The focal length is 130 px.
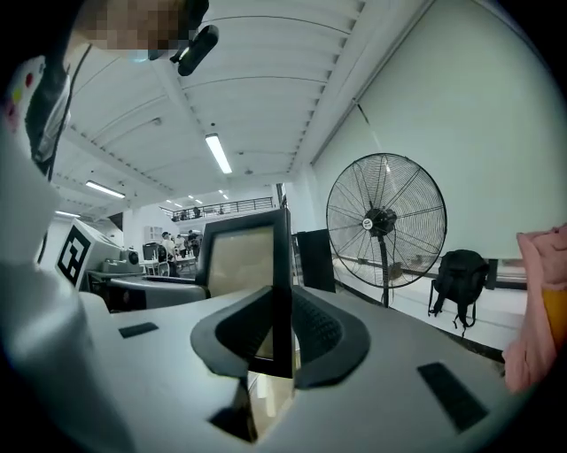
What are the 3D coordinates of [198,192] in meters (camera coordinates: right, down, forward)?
(-2.555, -0.925, 3.524)

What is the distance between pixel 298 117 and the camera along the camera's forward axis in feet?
6.247

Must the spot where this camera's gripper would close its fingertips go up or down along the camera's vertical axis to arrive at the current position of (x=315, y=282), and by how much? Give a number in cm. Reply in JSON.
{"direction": "down", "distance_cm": 66.2}

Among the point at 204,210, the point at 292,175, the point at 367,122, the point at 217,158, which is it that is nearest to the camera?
the point at 367,122

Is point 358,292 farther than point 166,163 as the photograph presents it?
No

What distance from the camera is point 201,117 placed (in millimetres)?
1474

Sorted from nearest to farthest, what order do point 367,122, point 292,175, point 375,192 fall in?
point 375,192
point 367,122
point 292,175

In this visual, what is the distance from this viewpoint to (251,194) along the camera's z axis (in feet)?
14.724

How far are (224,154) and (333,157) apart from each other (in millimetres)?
1898

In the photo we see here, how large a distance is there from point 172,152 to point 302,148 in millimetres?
2638

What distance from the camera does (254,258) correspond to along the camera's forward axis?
0.398ft

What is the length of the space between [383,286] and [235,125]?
270.6cm

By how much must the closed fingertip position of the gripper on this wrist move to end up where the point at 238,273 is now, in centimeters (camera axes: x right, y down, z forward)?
(-3.7, -0.4, 1.5)

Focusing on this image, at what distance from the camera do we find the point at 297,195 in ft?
11.954

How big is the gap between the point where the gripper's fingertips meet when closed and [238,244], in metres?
0.055

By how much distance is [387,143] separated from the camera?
1.075 m

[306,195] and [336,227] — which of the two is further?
[306,195]

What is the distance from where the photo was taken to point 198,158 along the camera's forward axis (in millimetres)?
2413

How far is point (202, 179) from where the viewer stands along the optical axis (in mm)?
3245

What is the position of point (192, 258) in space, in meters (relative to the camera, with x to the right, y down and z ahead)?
(-2.572, 0.989, 3.281)

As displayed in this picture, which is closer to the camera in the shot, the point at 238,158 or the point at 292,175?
the point at 238,158

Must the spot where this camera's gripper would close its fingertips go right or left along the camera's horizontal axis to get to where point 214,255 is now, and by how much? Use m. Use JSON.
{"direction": "left", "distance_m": 0.068}

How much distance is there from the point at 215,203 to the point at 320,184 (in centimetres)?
357.4

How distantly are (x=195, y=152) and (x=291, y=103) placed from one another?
2.004 m

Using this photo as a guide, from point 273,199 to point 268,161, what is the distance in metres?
1.486

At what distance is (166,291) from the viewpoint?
8.8cm

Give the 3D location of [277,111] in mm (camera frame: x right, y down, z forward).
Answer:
(-105, -1745, 1739)
